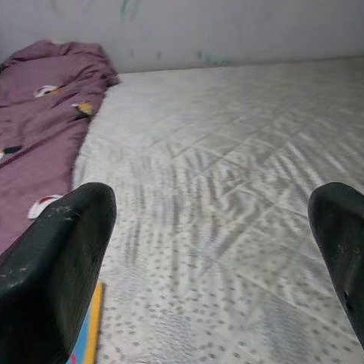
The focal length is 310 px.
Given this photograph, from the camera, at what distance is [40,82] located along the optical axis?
3.627 ft

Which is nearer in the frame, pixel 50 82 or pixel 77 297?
pixel 77 297

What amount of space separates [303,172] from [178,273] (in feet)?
1.23

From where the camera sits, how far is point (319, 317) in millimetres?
405

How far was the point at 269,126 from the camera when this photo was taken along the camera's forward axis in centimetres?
86.8

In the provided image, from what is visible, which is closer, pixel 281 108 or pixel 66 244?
pixel 66 244

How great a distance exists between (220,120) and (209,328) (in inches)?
24.98

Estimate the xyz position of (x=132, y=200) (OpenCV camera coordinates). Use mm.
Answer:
(-99, 37, 632)

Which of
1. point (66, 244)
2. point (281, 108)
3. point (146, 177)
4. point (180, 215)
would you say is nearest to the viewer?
point (66, 244)

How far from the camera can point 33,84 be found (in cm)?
109.3

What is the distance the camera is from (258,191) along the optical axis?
2.080 ft

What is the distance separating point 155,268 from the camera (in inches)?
19.37

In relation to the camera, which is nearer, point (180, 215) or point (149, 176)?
point (180, 215)

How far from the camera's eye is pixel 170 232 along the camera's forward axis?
553 millimetres

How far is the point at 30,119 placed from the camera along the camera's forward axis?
2.951 ft

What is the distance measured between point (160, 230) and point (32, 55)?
1008 millimetres

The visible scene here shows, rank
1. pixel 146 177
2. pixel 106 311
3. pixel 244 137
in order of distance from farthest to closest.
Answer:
1. pixel 244 137
2. pixel 146 177
3. pixel 106 311

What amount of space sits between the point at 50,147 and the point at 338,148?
28.08 inches

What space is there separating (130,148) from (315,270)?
1.714 feet

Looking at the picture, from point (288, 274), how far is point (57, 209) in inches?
17.80

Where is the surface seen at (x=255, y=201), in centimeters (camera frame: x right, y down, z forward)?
(14.5, 3.8, 60.9)

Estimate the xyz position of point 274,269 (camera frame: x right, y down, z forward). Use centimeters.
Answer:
(14.3, 13.4, 47.4)

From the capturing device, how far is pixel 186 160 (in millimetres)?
746
